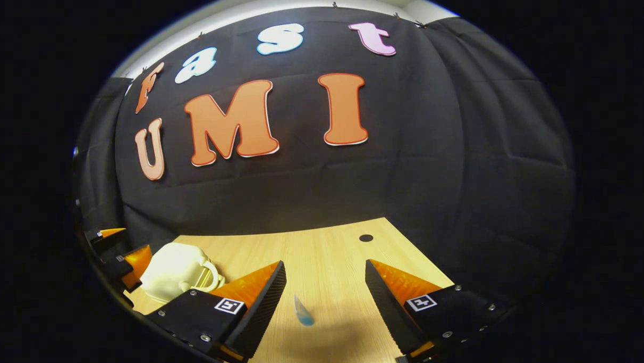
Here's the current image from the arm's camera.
**Question:** Which has the lower depth value, the point at column 223, row 187 or the blue tube near column 302, row 311?
**Answer:** The blue tube near column 302, row 311

**Question:** Which has the lower depth value, the point at column 373, row 311 or the point at column 438, row 97?
**Answer:** The point at column 373, row 311

**Question:** Which has the lower depth value, the point at column 315, row 155 or the point at column 330, row 216?
**Answer:** The point at column 315, row 155

**Question:** Can you tell how far the point at column 308, row 205 is from the camera?
**Answer:** Roughly 648 mm

**Question:** Camera distance of the point at column 353, row 68?
**Answer:** Roughly 492 mm

**Question:** If I drew a straight line from the blue tube near column 302, row 311 to the point at column 308, row 205, how long would it be?
**Answer:** Roughly 432 mm

**Question:** What's the 3D distance the point at column 438, row 97 to the point at column 353, row 68?
**Answer:** Roughly 356 mm

